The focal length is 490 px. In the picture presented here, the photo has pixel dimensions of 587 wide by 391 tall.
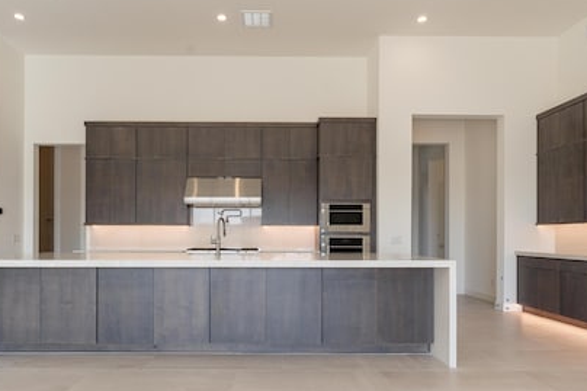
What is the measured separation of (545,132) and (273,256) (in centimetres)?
459

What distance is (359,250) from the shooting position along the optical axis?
22.6ft

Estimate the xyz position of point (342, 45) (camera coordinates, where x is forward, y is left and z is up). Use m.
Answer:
(7.27, -0.68, 2.13)

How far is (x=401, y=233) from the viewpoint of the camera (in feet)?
22.5

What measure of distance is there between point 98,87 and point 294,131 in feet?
10.2

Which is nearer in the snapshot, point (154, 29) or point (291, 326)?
point (291, 326)

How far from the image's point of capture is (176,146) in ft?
23.1

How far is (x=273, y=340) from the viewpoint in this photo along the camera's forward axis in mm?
4062

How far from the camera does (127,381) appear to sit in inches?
128

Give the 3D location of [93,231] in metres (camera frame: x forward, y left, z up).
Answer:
(7.15, 3.02, -0.55)

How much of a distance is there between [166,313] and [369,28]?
4.69 metres

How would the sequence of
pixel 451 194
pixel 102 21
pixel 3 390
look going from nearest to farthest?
pixel 3 390 < pixel 102 21 < pixel 451 194

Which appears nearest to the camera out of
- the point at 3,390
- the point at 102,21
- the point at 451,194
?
the point at 3,390

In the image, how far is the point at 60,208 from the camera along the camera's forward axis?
8851 millimetres

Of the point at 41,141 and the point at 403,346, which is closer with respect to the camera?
the point at 403,346

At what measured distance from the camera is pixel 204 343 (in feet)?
13.2

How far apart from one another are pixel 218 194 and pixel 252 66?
2134 mm

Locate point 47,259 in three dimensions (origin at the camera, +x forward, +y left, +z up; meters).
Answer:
(3.75, 1.97, -0.51)

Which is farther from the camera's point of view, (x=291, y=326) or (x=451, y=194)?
(x=451, y=194)

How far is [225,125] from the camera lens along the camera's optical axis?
7.11 metres

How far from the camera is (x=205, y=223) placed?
7.35 m

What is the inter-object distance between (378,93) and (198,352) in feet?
14.8

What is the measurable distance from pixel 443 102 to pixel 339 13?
197cm
